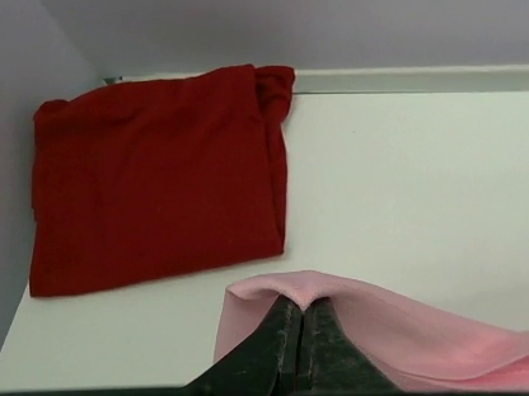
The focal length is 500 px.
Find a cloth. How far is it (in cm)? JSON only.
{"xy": [160, 174], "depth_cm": 46.6}
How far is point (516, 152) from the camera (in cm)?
44.4
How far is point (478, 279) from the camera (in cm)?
39.9
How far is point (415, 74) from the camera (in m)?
0.506
